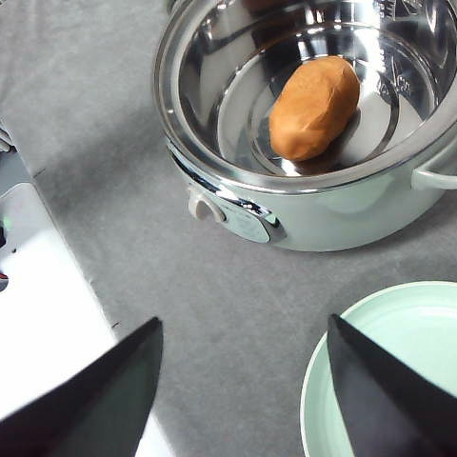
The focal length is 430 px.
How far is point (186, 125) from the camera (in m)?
0.323
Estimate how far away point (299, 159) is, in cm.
35.2
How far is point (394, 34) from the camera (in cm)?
36.7
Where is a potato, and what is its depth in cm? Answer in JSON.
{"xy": [314, 107], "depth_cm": 32.6}
